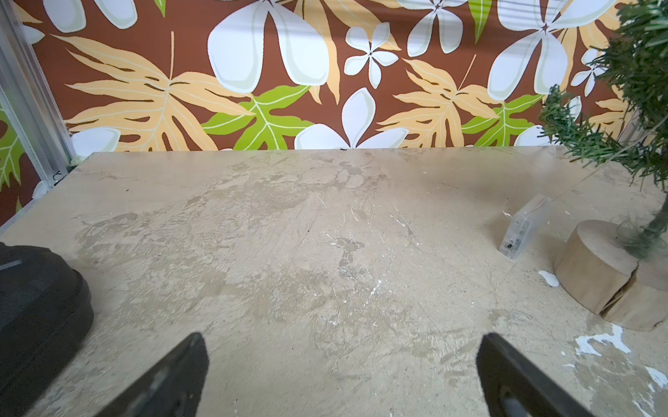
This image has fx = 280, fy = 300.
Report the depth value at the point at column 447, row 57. 484 millimetres
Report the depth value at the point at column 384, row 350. 226 millimetres
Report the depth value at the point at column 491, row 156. 542 millimetres
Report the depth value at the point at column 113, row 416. 65 millimetres
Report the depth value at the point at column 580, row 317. 258 millimetres
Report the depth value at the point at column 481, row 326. 247 millimetres
